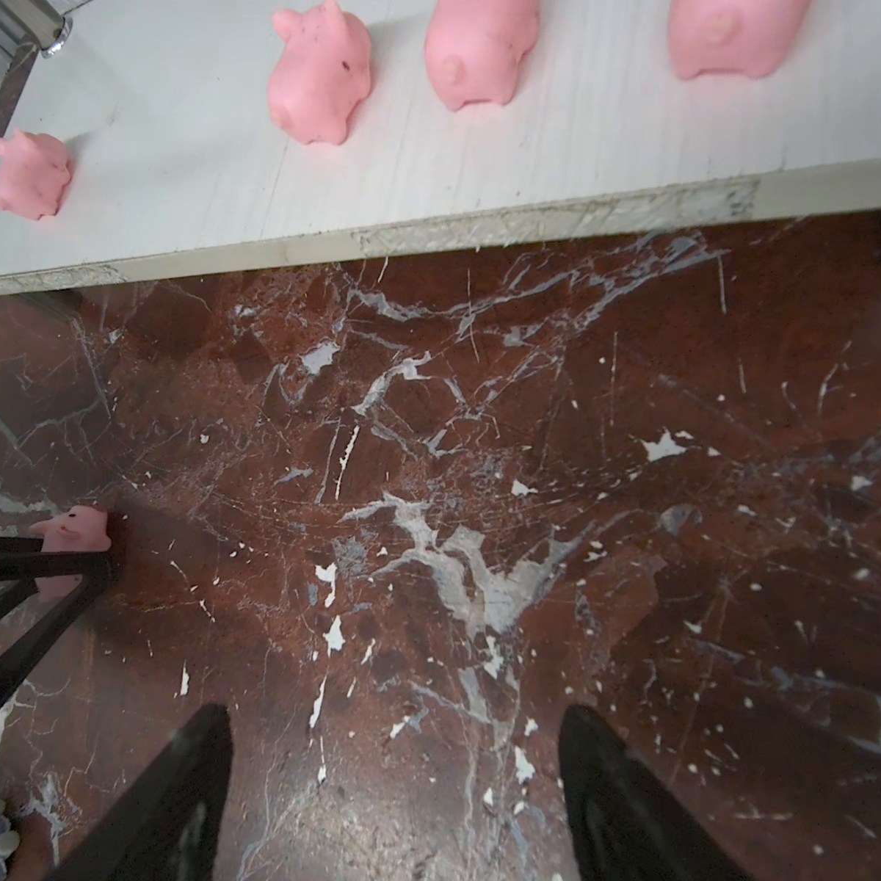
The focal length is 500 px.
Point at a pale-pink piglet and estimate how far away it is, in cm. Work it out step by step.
Location: (321, 78)
Endpoints: (272, 72), (370, 72)
Apparent span = 370 − 272 = 98 px
Real span ≈ 3.5 cm
Distance from the camera = focal length × real span / apparent span = 500 × 3.5 / 98 = 17.9 cm
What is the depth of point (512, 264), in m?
0.217
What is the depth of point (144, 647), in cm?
24.9
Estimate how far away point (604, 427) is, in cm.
18.2
